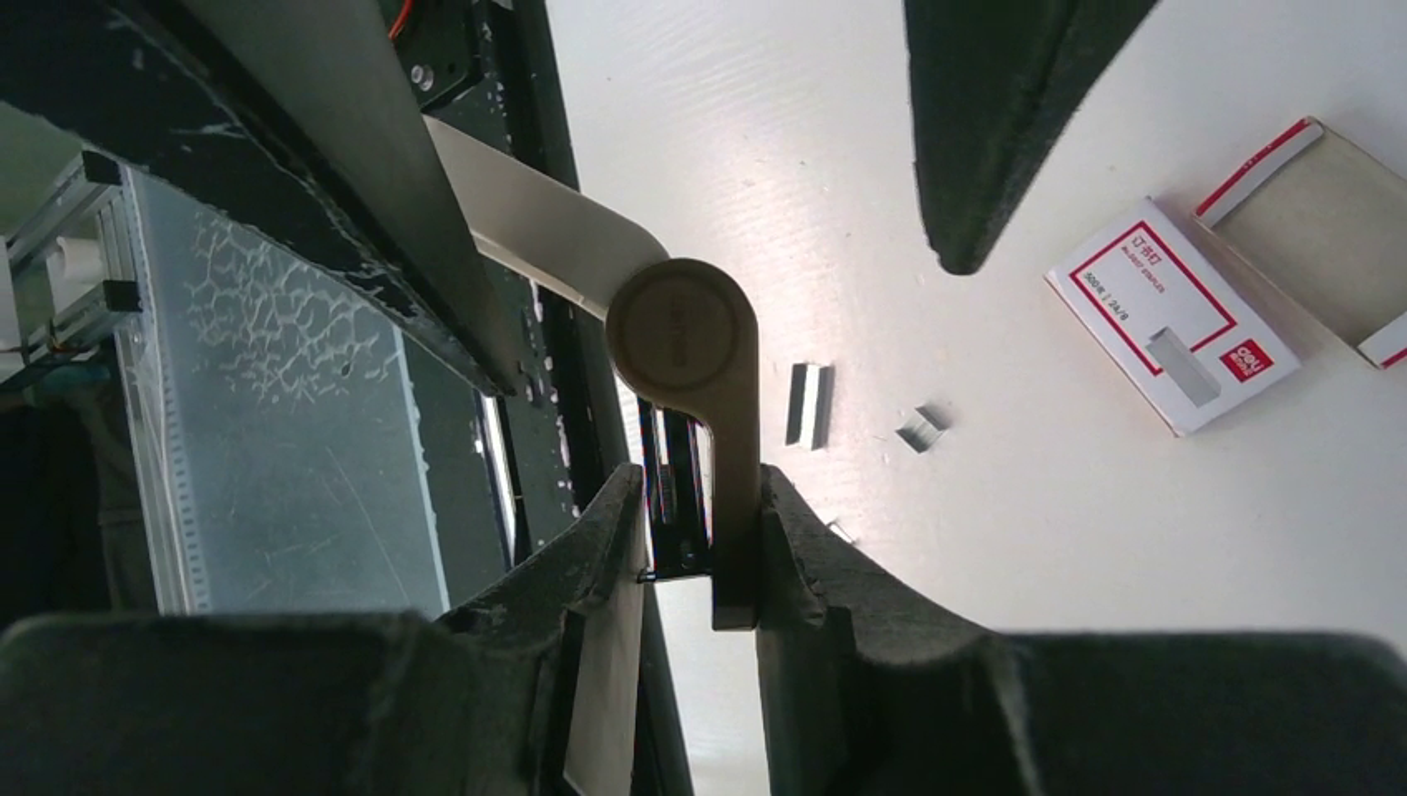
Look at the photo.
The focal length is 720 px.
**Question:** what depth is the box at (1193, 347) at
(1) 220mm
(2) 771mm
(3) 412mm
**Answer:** (1) 220mm

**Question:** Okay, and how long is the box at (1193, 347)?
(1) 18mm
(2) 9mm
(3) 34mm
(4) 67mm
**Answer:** (4) 67mm

